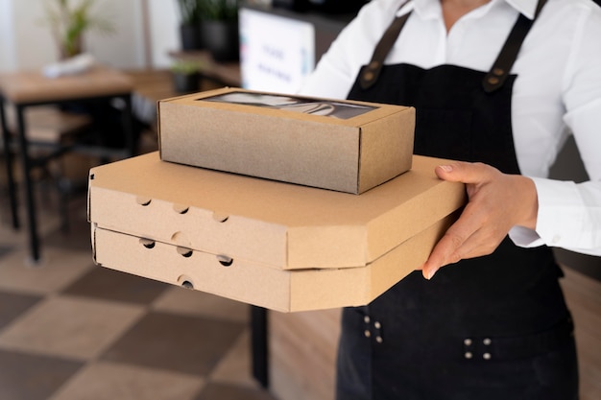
Physically, the stack of cardboard boxes seen at (273,200) is about 0.44 metres in length.
The camera sees the plant pot seen at (221,39) at a depth of 4.21 metres.
The width of the plant pot seen at (221,39) is 0.19 metres.
The estimated distance from the stack of cardboard boxes seen at (273,200) to the plant pot seen at (221,39) is 2.99 metres.
